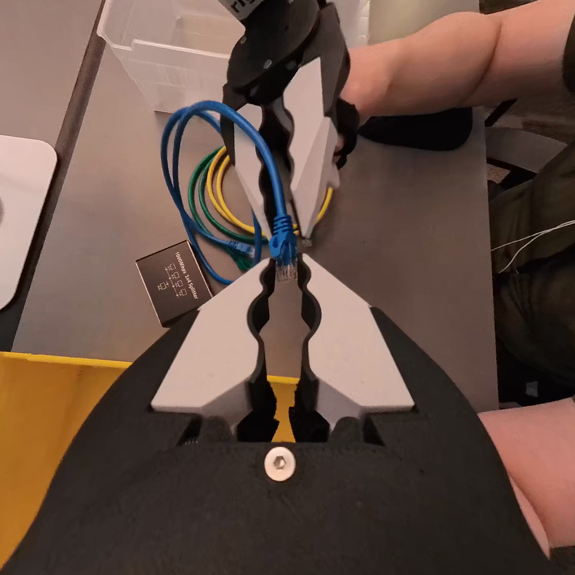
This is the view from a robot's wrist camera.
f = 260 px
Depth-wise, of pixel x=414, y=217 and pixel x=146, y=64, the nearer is pixel x=146, y=64.
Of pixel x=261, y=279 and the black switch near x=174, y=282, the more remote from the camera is the black switch near x=174, y=282.
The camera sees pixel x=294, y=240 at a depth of 148 mm.
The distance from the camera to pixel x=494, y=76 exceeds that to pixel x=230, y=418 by 243 mm.
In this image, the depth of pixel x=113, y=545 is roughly 42 mm.
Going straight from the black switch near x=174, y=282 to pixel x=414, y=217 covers 325 mm.
